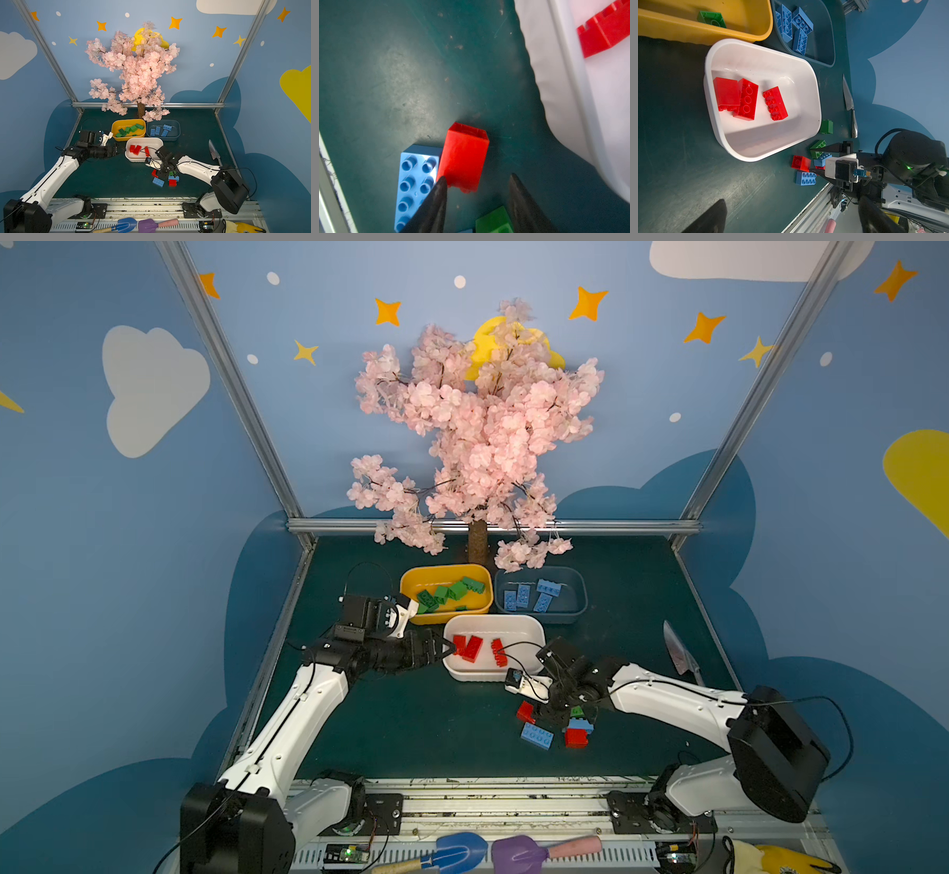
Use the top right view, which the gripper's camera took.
**Question:** To get my fingers lined up with the lone green brick at 826,126, which way and how far do I move sideways? Give it in centimetres. Roughly is fine.
**Answer:** 12 cm right

**Question:** distance camera the lone green brick at 826,126
Give it in centimetres. Roughly is fine.
**Answer:** around 43 cm

